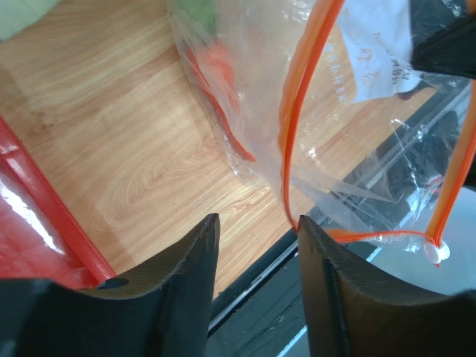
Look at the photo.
Q1. Is the red tray at (12, 236) positioned less than 20 centimeters from the arm's fingertips?
A) Yes
B) No
A1. B)

